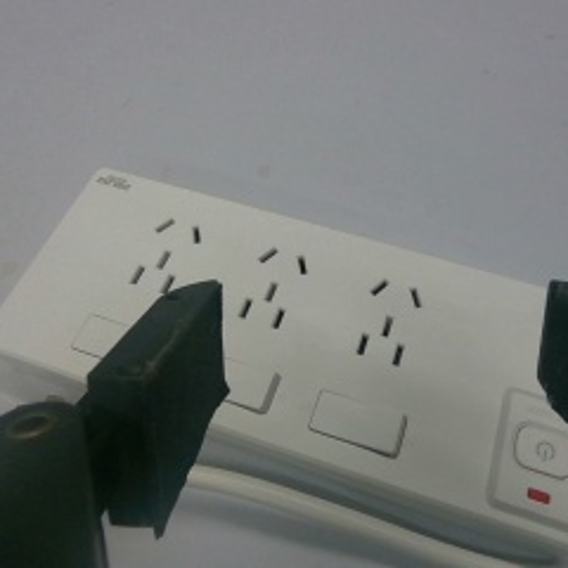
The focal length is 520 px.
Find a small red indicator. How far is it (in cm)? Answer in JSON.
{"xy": [536, 493], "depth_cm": 15.4}
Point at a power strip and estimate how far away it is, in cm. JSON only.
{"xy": [386, 396], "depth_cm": 17.0}
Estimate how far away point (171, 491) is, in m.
0.075
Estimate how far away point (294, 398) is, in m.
0.170
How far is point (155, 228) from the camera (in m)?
0.203
